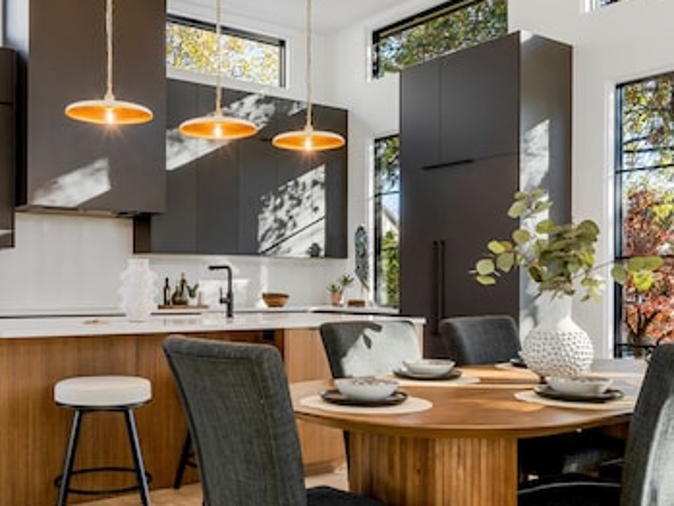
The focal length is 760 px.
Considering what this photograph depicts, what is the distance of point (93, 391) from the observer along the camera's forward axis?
3.18 meters

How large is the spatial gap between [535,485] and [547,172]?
11.9 feet

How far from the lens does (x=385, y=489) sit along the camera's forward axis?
218cm

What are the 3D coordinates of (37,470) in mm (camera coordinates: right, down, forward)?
(-1405, 1021, 3435)

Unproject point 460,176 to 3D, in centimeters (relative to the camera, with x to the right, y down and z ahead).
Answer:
(91, -57, 586)

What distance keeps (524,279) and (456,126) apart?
1307 mm

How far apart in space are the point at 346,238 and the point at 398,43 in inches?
75.9

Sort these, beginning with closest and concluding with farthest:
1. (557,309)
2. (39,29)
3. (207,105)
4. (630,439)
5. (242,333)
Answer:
1. (630,439)
2. (557,309)
3. (242,333)
4. (39,29)
5. (207,105)

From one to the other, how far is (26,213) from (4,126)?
28.7 inches

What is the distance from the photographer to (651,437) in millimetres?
1900

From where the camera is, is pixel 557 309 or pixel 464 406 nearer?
pixel 464 406

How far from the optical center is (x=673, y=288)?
17.4 ft

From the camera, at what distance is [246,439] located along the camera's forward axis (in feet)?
5.71

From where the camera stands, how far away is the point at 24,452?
134 inches

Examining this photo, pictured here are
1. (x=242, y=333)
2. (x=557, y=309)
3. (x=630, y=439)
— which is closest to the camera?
(x=630, y=439)

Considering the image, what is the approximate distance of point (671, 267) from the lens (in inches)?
210

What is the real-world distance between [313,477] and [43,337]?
1742mm

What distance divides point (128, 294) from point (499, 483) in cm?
240

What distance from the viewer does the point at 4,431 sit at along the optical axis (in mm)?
3337

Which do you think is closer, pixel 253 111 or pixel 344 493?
pixel 344 493

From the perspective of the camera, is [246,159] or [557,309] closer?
[557,309]

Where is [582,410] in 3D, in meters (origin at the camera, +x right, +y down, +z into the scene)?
(0.67, 0.44, 2.17)

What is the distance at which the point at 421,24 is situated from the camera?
23.6ft
